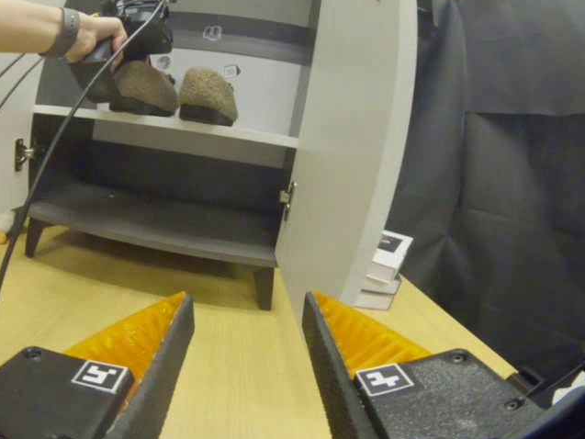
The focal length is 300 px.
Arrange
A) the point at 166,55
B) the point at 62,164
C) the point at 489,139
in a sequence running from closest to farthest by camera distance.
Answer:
the point at 62,164 < the point at 166,55 < the point at 489,139

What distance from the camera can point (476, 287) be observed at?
3.215ft

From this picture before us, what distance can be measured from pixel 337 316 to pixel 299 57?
0.671 m

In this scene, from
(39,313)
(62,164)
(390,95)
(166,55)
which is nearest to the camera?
(390,95)

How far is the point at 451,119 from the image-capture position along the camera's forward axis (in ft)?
3.197

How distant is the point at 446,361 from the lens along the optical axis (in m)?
0.076

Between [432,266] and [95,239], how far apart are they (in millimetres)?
1222

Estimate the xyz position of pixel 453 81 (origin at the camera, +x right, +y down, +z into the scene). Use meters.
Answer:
(0.674, -0.584, 0.925)

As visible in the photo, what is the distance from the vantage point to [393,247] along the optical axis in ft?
2.202

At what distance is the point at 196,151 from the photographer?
628 millimetres

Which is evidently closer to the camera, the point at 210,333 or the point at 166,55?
the point at 210,333

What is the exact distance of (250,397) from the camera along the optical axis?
0.284 meters

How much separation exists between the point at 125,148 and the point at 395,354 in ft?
2.335

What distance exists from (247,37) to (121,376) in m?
0.736

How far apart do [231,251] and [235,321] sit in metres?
0.129

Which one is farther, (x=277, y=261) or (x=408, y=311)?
(x=408, y=311)

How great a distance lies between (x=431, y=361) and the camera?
0.256ft

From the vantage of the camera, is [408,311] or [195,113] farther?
[408,311]

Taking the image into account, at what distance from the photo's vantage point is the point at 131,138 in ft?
1.955

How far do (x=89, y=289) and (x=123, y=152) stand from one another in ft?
1.299

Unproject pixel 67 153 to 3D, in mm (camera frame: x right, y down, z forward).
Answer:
(-473, -145, 474)

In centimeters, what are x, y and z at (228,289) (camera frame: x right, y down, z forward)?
(-11.1, 14.6, 50.9)

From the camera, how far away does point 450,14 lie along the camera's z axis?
0.846 m
